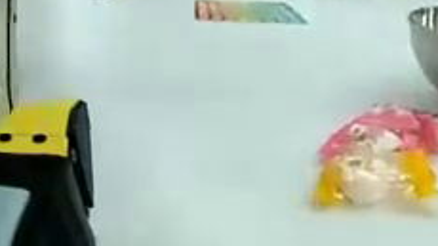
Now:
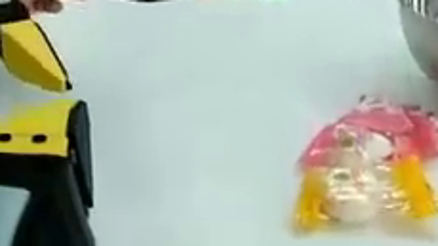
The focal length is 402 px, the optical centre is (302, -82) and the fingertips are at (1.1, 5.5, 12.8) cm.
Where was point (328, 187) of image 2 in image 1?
[343, 171]
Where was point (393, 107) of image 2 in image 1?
[402, 110]
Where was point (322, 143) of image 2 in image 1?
[339, 140]
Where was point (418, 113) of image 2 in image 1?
[425, 115]
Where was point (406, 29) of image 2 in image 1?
[415, 45]
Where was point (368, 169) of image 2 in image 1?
[379, 157]
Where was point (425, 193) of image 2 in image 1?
[429, 177]
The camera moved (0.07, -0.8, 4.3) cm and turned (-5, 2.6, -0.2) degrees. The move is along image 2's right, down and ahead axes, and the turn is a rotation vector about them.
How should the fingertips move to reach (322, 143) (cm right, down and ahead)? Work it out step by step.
In image 1: (339, 140)
Lens distortion: large, but it mostly cancels out here
Corrected for the turn = (339, 140) rotated by (5, -2.6, 0.2) degrees = (319, 96)
Disparity in y = 96 - 143 = -47 px
Pixels from centre = 96 - (-82) = 178 px
Depth = (focal length × move down - pixels from centre × move ahead) / disparity = (402 × (-0.8) - 178 × 4.3) / (-47) = (-321.6 - 765.4) / (-47) = -1087 / (-47) = 23.1 cm
Right of the camera ≈ 1.3 cm
Down from the camera ≈ 14.5 cm
Offset = (right, down, depth) - fingertips = (1.3, 14.5, 23.1) - (1.1, 5.5, 12.8) = (0.2, 9.0, 10.3) cm
Would closing now pinch that exact spot? no
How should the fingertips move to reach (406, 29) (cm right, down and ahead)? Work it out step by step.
In image 1: (415, 45)
Lens distortion: too large to triangulate
Depth ≈ 31.7 cm
Right of the camera ≈ 8.6 cm
Down from the camera ≈ 9.2 cm
Offset = (right, down, depth) - fingertips = (8.6, 9.2, 31.7) - (1.1, 5.5, 12.8) = (7.5, 3.7, 18.9) cm
Would closing now pinch that exact spot? no
